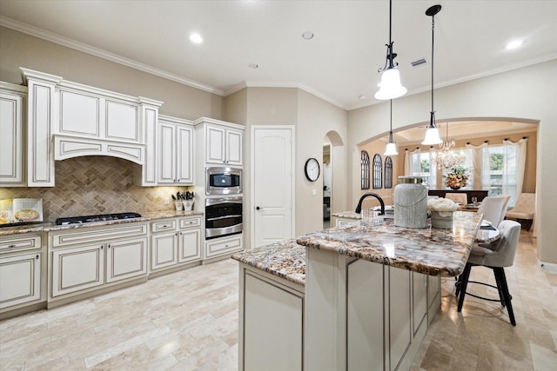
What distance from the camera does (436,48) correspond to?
130 inches

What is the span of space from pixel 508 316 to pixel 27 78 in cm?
547

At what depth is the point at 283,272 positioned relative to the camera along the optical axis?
3.95 feet

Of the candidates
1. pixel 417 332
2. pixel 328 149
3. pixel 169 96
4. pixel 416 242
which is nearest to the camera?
pixel 416 242

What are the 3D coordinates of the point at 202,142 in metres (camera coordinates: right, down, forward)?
(-1.24, -0.71, 3.89)

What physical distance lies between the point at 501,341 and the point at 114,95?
4.84 m

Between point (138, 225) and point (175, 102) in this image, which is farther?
point (175, 102)

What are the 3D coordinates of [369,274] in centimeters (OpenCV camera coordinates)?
(46, 46, 122)

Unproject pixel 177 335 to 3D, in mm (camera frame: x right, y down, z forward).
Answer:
(-896, 1330, 2107)

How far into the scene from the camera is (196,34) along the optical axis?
9.86ft

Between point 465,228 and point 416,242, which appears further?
point 465,228

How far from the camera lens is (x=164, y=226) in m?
3.44

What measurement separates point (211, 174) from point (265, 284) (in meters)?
2.96

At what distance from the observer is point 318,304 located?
1071mm

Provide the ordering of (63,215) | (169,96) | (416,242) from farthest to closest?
(169,96) > (63,215) > (416,242)

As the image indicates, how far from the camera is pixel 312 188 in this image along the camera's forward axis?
4777mm

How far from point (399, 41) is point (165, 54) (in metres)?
3.24

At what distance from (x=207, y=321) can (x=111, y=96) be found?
298cm

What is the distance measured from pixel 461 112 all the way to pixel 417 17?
2.35m

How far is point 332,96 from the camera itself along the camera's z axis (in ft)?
16.6

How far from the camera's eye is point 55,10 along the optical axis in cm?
259

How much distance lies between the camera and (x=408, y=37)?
3.06 meters

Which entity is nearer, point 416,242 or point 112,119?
point 416,242
